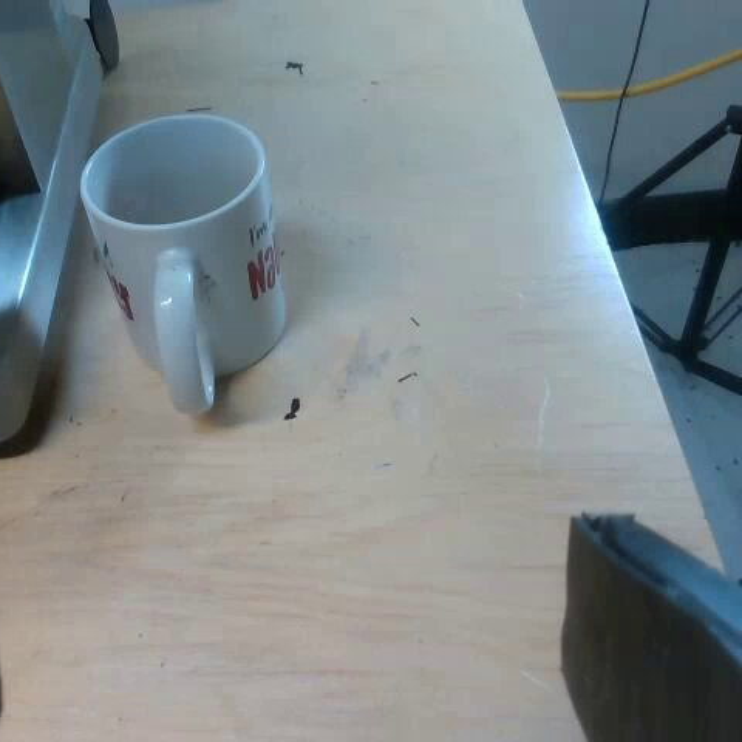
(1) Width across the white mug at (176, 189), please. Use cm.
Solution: Just about 7.4cm.
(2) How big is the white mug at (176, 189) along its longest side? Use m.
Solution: Probably 0.121m.
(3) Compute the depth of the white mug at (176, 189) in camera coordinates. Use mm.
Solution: Estimated at 454mm.
